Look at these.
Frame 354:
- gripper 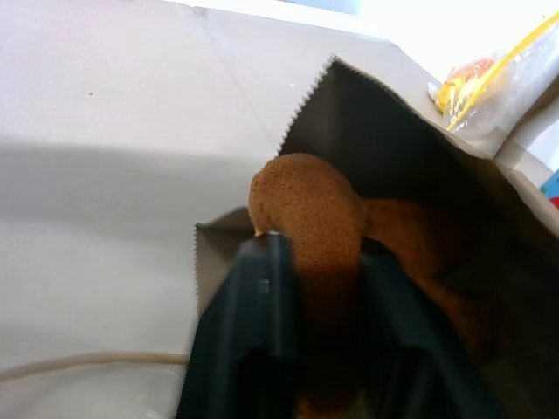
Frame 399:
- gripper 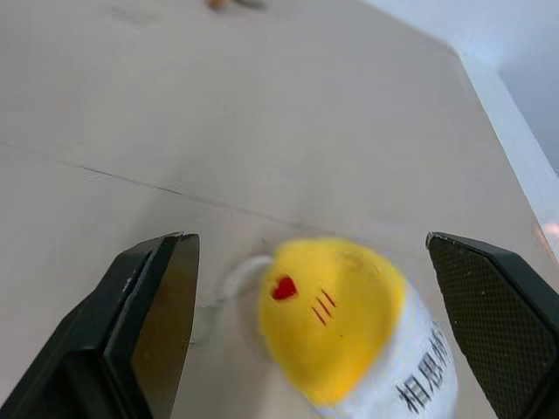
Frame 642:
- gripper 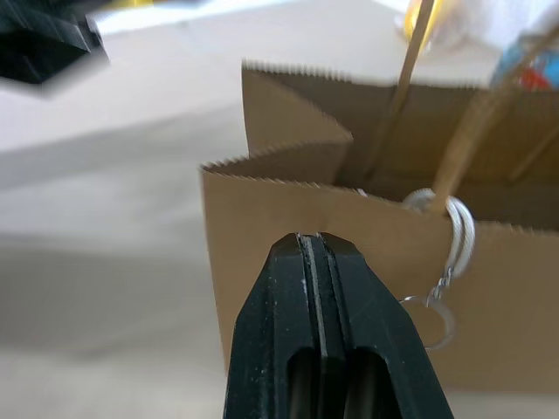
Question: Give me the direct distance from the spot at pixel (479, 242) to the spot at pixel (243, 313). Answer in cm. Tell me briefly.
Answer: Around 7.7 centimeters.

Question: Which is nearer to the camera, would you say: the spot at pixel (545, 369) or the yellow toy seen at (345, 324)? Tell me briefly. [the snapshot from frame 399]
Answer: The spot at pixel (545, 369), by the look of it.

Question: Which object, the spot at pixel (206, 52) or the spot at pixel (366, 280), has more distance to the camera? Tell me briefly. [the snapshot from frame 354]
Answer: I'd go with the spot at pixel (206, 52).

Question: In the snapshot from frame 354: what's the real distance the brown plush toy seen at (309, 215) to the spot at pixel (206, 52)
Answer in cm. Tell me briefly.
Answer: Roughly 39.6 centimeters.

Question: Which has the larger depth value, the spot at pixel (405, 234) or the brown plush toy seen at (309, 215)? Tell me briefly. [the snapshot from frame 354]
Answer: The spot at pixel (405, 234) is more distant.

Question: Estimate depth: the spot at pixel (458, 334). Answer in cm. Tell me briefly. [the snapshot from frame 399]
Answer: Approximately 8.8 centimeters.

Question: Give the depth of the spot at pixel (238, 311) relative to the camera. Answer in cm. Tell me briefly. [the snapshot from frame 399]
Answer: I'd estimate 15.7 centimeters.

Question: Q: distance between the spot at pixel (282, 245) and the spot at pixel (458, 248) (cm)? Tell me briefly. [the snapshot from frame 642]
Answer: ~5.8 centimeters

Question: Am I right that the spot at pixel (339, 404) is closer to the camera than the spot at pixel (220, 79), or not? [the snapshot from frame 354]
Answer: yes

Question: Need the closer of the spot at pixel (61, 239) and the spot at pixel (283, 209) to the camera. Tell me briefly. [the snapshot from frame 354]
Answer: Going with the spot at pixel (283, 209).

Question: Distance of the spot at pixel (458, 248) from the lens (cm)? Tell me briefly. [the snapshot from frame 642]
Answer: I'd say 10.3 centimeters.

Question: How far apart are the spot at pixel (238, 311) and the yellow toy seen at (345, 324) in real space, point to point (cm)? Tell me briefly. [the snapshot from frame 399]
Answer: roughly 5.1 centimeters

